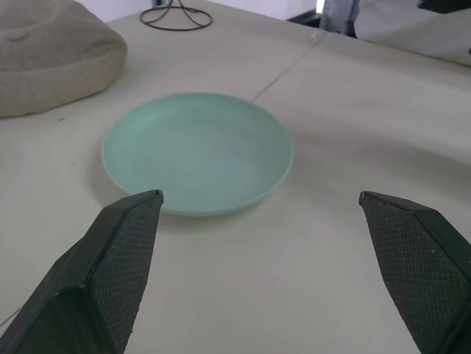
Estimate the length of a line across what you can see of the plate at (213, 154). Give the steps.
True size ≈ 20.6 cm
Edges: (101, 154), (293, 154)
Apparent size = 293 - 101 = 192 px
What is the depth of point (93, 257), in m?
0.06
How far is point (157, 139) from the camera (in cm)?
35.9
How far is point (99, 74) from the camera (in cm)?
42.3
